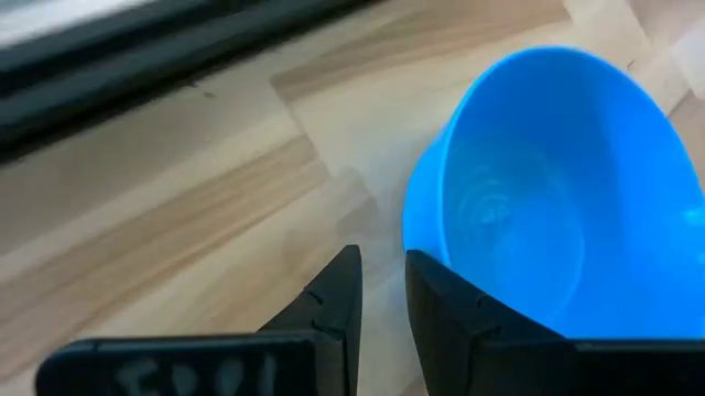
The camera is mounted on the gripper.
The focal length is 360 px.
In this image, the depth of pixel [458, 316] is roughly 6.6 cm.
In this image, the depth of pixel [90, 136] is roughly 11.2 cm.
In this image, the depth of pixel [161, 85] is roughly 12.0 cm.
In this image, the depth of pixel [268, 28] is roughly 12.9 cm.
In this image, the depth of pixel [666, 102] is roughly 21.7 cm.
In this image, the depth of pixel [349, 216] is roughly 13.7 cm.
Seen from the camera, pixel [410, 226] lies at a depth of 11.3 cm.
